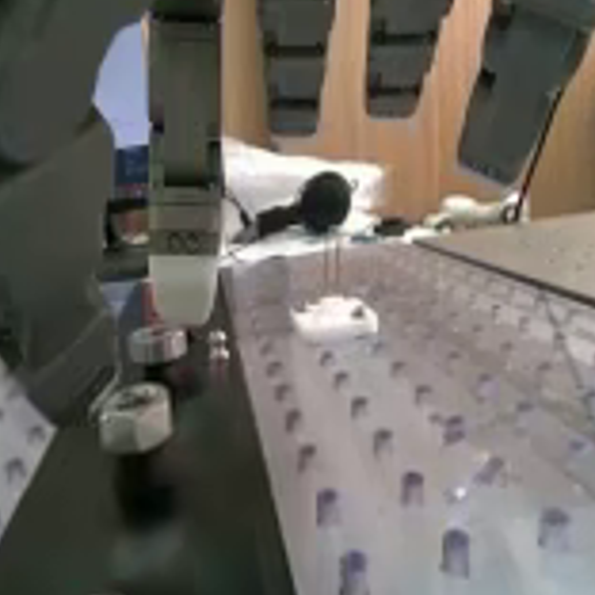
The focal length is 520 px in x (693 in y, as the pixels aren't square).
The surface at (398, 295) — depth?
Approximately 0.33 m

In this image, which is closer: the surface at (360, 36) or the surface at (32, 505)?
The surface at (32, 505)

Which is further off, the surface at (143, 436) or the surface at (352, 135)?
The surface at (352, 135)

